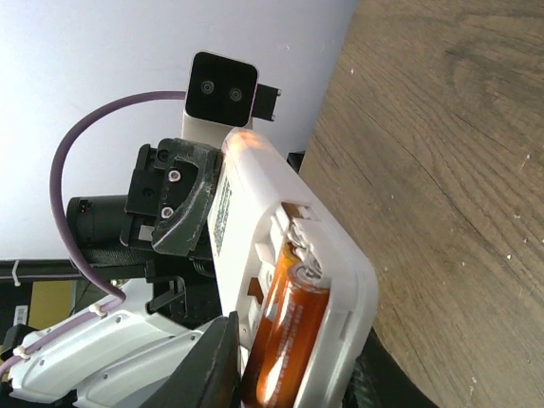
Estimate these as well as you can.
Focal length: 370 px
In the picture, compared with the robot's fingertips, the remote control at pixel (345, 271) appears higher.
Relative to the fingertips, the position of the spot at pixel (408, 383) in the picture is lower.
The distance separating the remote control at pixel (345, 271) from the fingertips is 3.3 cm.
